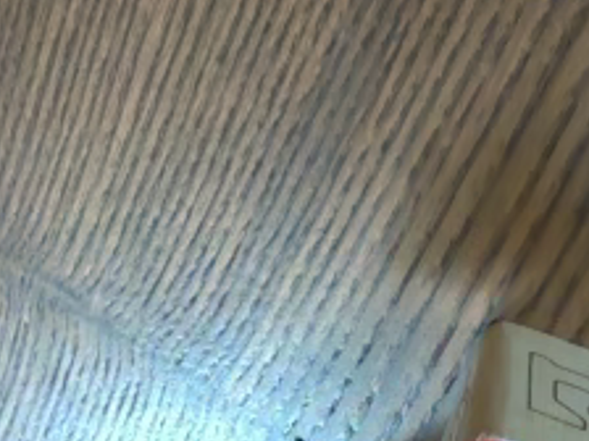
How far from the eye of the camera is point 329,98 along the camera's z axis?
11.7cm

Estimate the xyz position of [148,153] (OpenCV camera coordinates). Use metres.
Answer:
(-0.022, -0.010, 0.127)

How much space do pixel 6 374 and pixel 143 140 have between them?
0.167 ft

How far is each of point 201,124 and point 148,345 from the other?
3.8 centimetres

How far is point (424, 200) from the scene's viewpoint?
0.117m

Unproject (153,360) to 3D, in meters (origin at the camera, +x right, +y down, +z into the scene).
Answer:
(-0.022, 0.022, 0.138)

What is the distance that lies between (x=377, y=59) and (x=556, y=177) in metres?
0.028

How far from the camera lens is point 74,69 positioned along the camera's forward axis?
0.126 meters

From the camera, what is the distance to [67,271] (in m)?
0.137

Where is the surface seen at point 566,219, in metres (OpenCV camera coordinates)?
(0.036, 0.000, 0.113)

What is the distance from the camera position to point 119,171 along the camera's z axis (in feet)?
0.424

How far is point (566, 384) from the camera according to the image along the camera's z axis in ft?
0.348

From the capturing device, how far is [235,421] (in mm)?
137

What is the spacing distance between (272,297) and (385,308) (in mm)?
17

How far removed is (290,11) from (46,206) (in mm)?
51

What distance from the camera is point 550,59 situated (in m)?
0.107

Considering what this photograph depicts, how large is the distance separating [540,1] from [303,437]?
0.074 m

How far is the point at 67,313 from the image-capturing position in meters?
0.140
